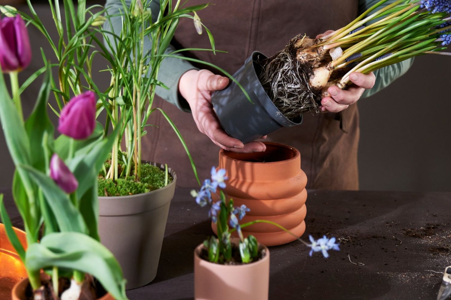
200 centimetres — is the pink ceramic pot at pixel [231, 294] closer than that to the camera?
yep

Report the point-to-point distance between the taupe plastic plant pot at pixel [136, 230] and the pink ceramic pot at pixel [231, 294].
~18 centimetres

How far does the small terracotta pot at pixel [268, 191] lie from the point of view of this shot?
~114 centimetres

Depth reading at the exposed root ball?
~117 centimetres

